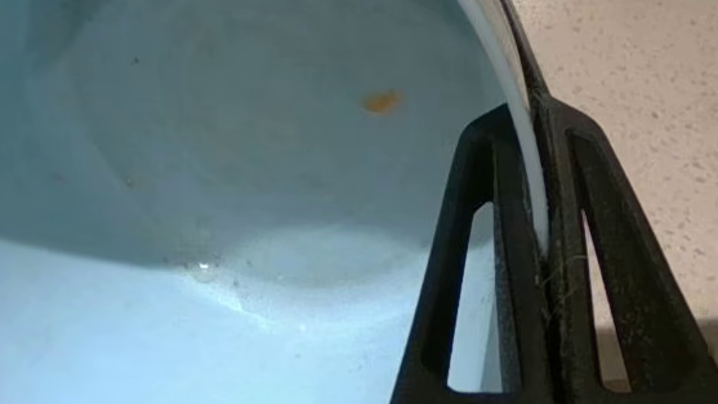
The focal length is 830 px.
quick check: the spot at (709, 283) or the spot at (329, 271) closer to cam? The spot at (329, 271).
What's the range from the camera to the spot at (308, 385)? 19.0 cm.
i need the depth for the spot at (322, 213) 19.8 cm.
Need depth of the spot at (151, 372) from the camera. 19.1 cm.
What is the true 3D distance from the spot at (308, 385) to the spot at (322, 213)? 3.9 cm.
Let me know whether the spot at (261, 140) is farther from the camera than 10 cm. Yes.
